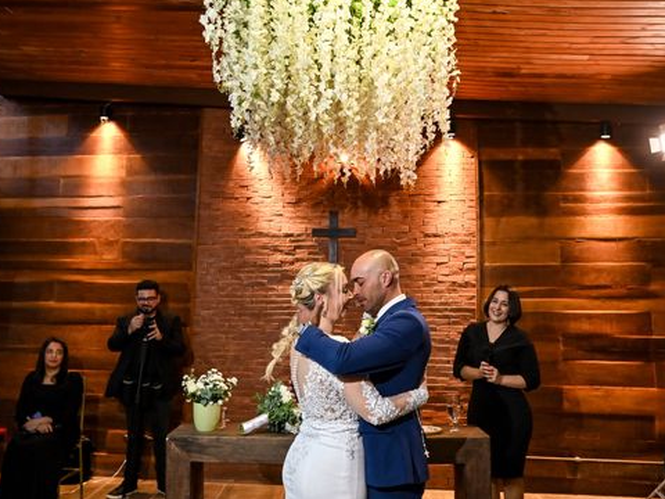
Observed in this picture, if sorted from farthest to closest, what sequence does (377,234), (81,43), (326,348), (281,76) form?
(377,234) > (81,43) > (281,76) > (326,348)

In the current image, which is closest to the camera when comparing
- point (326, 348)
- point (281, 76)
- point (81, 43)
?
point (326, 348)

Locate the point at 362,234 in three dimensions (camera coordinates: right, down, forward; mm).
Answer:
(273, -134, 6370)

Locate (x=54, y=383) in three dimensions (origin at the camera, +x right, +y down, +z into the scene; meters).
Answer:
(-2.14, 1.03, 5.40)

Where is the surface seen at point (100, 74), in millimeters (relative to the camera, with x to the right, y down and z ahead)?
(-2053, -1551, 6118)

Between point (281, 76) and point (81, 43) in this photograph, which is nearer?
point (281, 76)

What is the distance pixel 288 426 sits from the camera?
3682 millimetres

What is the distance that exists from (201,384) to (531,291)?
11.7ft

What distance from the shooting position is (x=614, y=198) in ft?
21.0

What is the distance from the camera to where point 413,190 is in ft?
21.0

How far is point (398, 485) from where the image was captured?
265 cm

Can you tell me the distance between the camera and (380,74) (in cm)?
323

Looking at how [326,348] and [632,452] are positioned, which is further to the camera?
[632,452]

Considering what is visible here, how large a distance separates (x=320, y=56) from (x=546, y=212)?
12.7 ft

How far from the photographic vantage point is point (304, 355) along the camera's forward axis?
259 cm

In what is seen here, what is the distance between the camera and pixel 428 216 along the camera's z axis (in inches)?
251

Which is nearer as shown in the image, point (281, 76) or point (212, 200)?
point (281, 76)

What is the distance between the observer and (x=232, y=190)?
254 inches

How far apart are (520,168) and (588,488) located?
114 inches

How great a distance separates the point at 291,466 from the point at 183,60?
3.87 metres

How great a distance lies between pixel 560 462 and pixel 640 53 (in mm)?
3505

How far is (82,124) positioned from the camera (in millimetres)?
6607

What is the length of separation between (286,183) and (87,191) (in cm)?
188
